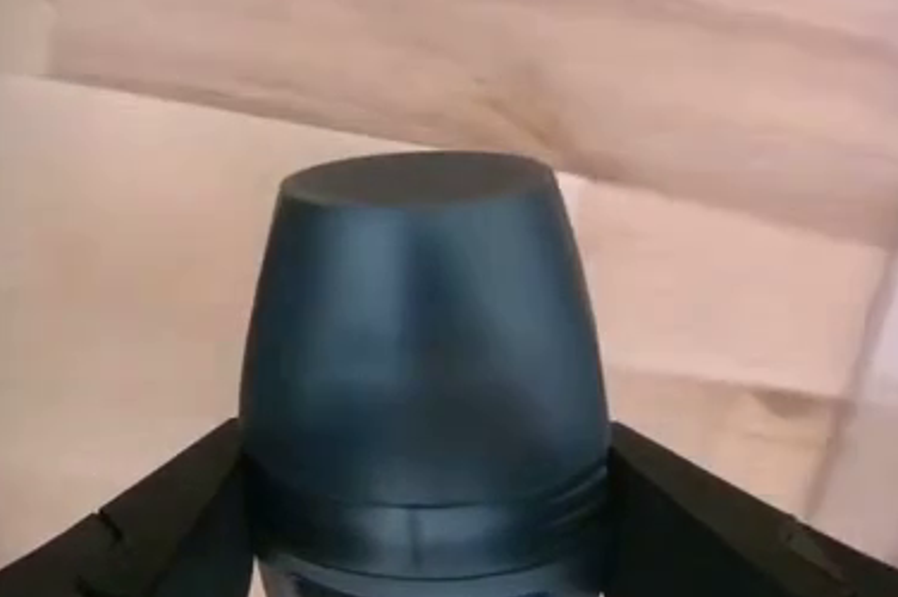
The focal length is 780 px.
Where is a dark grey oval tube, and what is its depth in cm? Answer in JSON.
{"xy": [423, 399], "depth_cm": 8.1}
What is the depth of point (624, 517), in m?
0.09
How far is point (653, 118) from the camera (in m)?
0.19
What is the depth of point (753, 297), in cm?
20.4
